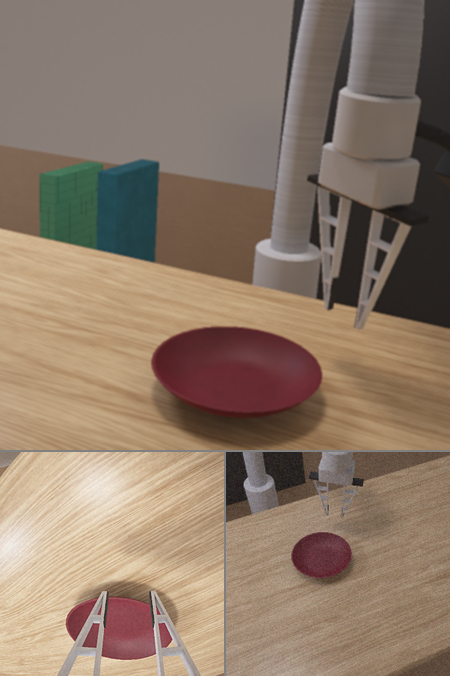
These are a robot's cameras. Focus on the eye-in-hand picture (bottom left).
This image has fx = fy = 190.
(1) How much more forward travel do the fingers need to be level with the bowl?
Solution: Still 4.7 centimetres.
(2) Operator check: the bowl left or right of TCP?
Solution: The answer is left.
